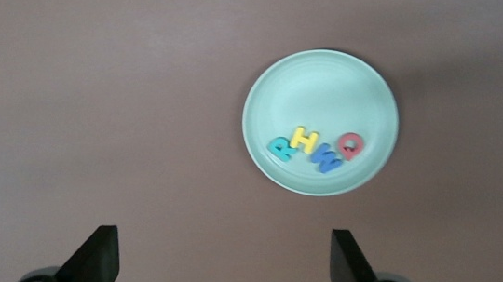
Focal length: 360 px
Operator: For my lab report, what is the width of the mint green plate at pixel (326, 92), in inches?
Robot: The mint green plate at pixel (326, 92) measures 8.0 inches across.
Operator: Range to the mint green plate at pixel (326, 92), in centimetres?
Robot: Along the camera's viewing axis, the mint green plate at pixel (326, 92) is 48.7 centimetres out.
